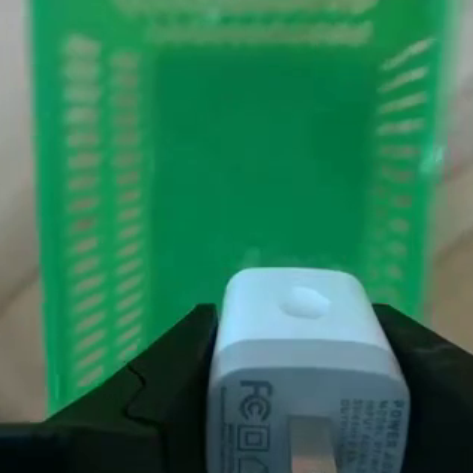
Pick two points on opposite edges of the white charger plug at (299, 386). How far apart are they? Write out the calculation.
Actual span ≈ 3.1 cm
Endpoints: (209, 386), (406, 386)
Span in pixels = 406 − 209 = 197 px
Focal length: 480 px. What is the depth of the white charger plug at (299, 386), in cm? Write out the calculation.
Depth = focal length × actual span / span in pixels = 480 × 3.1 / 197 = 7.6 cm
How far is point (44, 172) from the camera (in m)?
0.14
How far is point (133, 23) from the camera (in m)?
0.15
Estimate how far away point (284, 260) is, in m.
0.19
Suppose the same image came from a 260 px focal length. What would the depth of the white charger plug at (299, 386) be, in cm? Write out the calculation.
Depth = focal length × actual span / span in pixels = 260 × 3.1 / 197 = 4.1 cm
